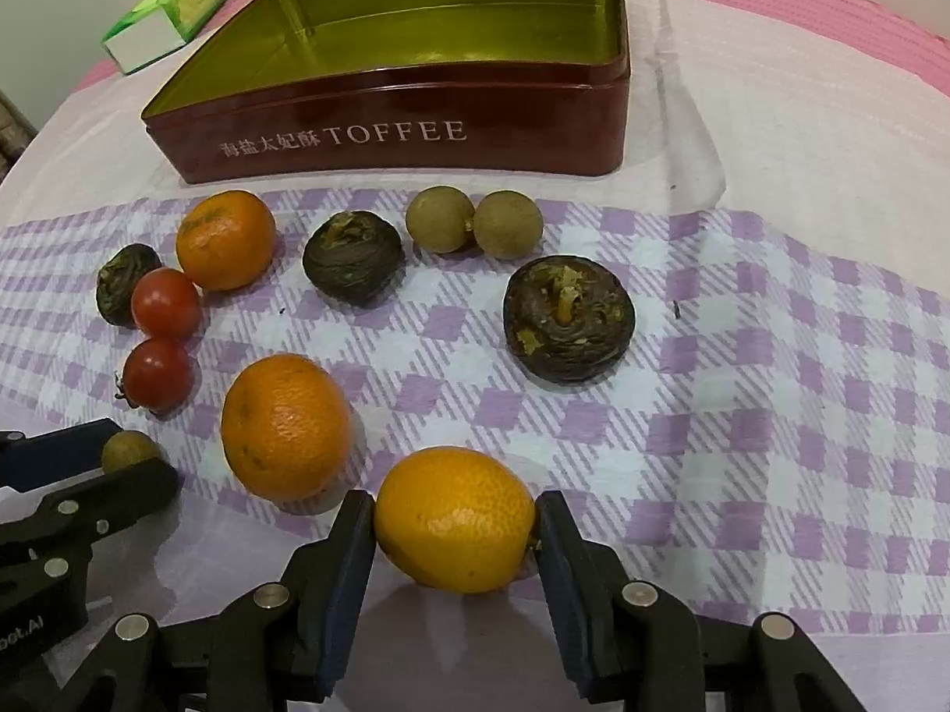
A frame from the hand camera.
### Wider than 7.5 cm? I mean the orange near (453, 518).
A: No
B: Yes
A

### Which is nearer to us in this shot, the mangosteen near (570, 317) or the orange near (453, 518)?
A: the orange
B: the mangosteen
A

